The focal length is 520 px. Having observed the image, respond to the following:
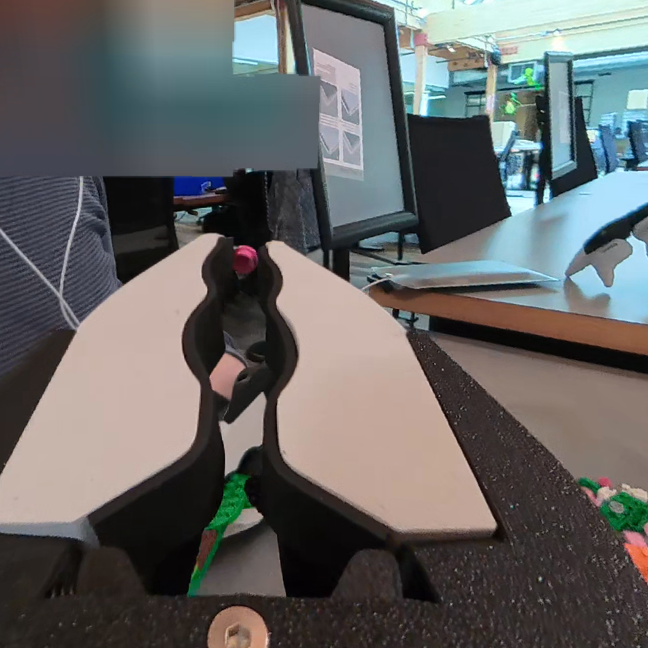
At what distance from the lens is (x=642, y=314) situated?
0.590m

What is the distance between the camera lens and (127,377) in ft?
0.264

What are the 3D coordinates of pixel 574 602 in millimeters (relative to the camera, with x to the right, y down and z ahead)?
(26, 30, 64)

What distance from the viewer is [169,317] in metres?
0.093

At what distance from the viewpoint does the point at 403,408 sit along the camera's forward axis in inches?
3.29

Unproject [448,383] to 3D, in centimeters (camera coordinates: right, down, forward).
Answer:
(1.9, 0.9, 8.9)

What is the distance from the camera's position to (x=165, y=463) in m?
0.069

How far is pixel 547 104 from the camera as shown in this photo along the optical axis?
135.0 centimetres

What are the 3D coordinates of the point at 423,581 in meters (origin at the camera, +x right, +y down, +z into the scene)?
(0.010, 0.029, 0.064)

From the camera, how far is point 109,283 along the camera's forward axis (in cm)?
41.8

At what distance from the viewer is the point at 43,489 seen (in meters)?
0.063

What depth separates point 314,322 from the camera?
0.320 ft
